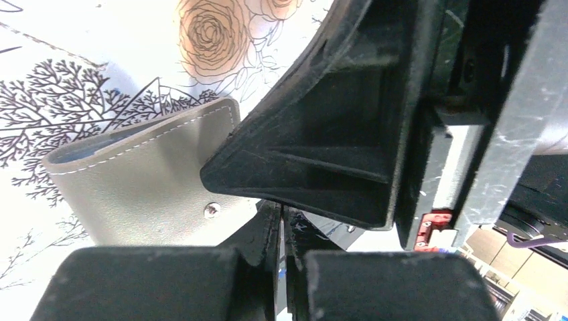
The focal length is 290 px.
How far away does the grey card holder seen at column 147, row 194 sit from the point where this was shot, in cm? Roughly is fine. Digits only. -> 12
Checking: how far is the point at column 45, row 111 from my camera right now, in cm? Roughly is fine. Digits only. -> 10
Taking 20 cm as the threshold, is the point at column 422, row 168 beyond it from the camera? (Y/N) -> N
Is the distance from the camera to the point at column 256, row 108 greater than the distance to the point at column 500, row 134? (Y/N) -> Y
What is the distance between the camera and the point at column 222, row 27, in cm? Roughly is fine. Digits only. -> 12
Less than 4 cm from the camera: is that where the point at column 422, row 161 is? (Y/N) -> N
